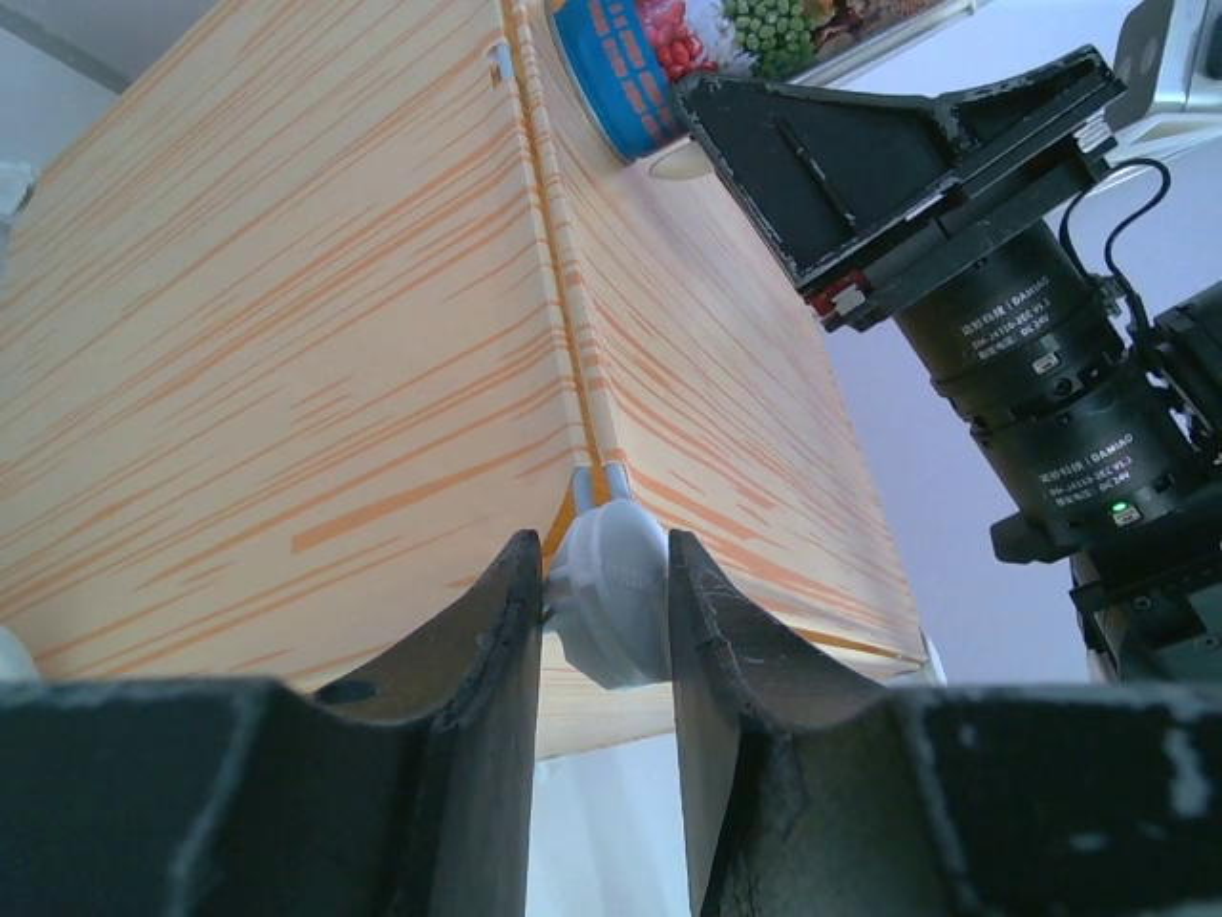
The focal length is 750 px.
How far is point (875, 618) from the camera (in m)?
0.339
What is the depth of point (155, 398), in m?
0.260
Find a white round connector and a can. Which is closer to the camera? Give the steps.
White round connector: at (604, 593), depth: about 12.3 cm
Can: at (625, 48), depth: about 25.5 cm
Depths: 12.3 < 25.5
Closer to the camera: white round connector
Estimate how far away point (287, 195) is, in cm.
25.5
